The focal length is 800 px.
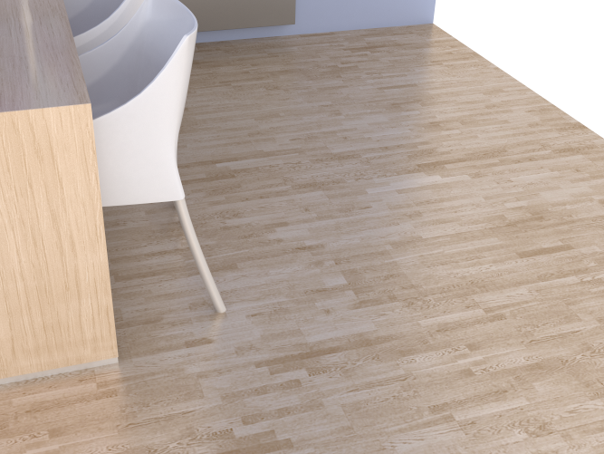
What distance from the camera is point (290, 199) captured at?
279 centimetres

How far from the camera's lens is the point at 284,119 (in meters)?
3.35

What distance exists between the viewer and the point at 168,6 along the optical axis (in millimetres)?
2148

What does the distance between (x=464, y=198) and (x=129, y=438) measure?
1500 millimetres

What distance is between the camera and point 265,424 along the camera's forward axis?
1.90 m

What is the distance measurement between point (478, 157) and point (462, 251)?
0.68 meters

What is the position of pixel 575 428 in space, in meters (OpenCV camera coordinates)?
(0.64, 0.47, 1.92)

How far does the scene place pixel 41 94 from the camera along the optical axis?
170 centimetres

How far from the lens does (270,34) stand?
4.23 meters

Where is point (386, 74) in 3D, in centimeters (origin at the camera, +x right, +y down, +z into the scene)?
(40, -73, 382)

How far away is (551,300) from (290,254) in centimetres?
78

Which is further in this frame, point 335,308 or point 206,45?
point 206,45

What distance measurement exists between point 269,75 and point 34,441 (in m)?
2.33

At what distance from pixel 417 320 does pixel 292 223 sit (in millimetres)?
603

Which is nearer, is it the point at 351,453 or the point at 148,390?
the point at 351,453

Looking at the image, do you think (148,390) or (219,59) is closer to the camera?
(148,390)

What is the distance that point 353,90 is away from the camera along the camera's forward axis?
12.0 ft

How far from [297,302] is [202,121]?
126 centimetres

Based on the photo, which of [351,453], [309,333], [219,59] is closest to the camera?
[351,453]

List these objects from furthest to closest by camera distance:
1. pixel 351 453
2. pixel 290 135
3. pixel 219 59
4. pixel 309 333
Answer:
pixel 219 59, pixel 290 135, pixel 309 333, pixel 351 453

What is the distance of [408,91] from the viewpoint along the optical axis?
365cm

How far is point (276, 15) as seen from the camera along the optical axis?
13.5 ft

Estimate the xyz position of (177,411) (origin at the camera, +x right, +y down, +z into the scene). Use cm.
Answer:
(-30, 44, 192)
